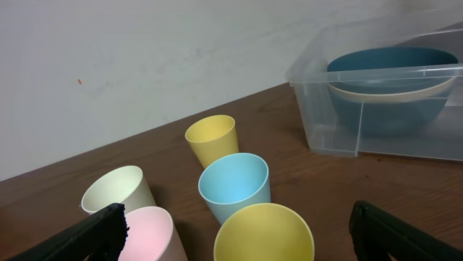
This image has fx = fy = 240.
A graduated filter darkens the photo progressively toward its bottom edge. Which of the light blue cup at (234, 185) or the yellow cup at (264, 233) gets darkened more?
the yellow cup
If objects were handed over in order from the top of the image to the bottom, which of the yellow cup at (264, 233) or the light blue cup at (234, 185) would be handed over last?
the yellow cup
